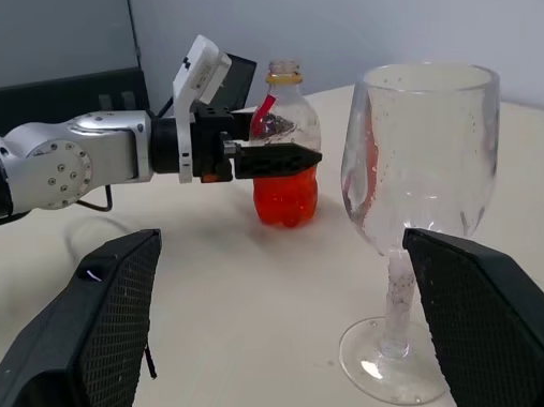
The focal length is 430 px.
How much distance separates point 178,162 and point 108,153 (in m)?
0.057

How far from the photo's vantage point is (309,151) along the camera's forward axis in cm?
36.8

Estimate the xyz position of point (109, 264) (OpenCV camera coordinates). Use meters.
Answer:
(-0.029, 0.011, 0.073)

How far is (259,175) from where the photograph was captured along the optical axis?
1.163ft

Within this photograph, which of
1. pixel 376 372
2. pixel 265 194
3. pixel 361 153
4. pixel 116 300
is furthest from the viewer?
pixel 265 194

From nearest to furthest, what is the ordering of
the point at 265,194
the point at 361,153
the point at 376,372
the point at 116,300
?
the point at 116,300 < the point at 361,153 < the point at 376,372 < the point at 265,194

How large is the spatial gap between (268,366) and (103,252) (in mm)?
216

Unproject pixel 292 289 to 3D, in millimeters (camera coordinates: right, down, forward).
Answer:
(16, 69, 334)

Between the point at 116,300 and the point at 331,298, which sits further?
the point at 331,298

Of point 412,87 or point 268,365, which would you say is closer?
point 412,87

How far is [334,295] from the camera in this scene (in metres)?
0.327

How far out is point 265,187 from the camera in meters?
0.387

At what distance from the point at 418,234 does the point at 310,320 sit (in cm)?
21.8

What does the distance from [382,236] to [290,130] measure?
0.184m

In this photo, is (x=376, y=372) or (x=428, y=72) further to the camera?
(x=376, y=372)

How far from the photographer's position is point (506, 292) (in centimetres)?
7.1

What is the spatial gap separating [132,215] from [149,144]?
128 millimetres

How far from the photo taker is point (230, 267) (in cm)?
36.0

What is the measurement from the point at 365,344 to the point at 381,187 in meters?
0.138

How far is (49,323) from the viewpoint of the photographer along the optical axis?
0.061 metres

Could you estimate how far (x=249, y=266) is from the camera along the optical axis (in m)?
0.361

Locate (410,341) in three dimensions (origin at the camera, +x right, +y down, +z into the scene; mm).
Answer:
(91, 92, 284)

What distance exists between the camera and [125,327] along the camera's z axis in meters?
0.074
